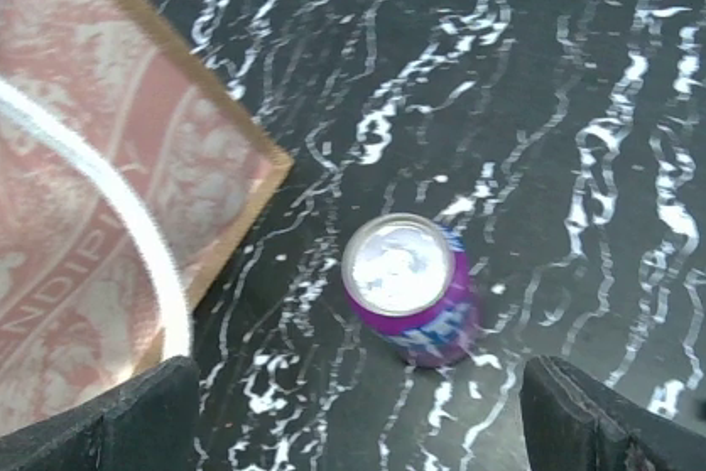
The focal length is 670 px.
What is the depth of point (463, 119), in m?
0.477
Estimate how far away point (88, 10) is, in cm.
31.2
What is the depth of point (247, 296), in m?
0.472
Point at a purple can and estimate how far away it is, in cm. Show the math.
Pixel: (404, 262)
Opposite edges: (355, 309), (468, 272)
Size in the image = √((468 - 355)² + (309 - 272)²) = 119 px
Actual size ≈ 6.0 cm
Distance from the camera = focal length · actual size / size in the image = 670 · 6.0 / 119 = 33.8 cm
